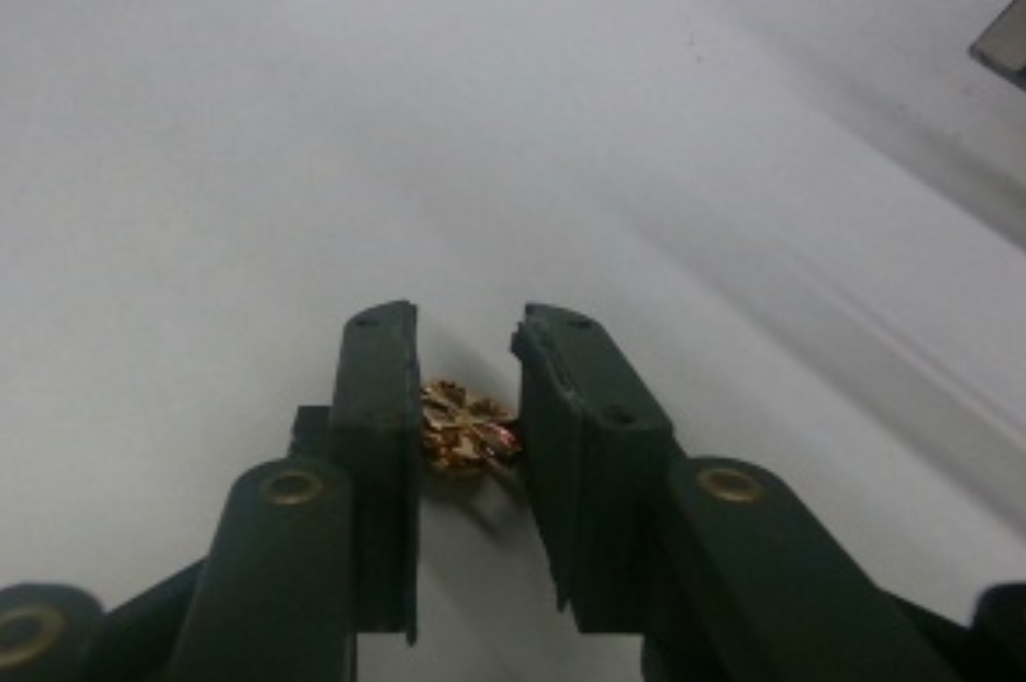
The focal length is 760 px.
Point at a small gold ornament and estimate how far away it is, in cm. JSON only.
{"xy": [470, 442], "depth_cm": 9.6}
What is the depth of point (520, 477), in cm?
10.0
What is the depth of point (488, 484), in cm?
10.1
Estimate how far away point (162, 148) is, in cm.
13.4
